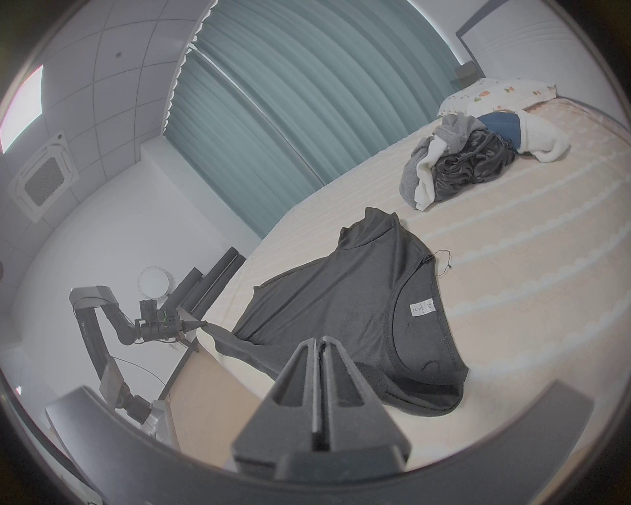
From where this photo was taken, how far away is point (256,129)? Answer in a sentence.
Point (256,129) appears at a camera distance of 1618mm.
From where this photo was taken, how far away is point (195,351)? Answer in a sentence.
Point (195,351) appears at a camera distance of 1933mm.
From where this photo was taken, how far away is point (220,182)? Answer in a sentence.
Point (220,182) appears at a camera distance of 2326mm.
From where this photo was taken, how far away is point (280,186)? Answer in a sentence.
Point (280,186) appears at a camera distance of 2059mm.
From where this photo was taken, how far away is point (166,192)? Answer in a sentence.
Point (166,192) appears at a camera distance of 2027mm.
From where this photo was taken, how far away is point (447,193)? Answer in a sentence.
Point (447,193) appears at a camera distance of 293mm.
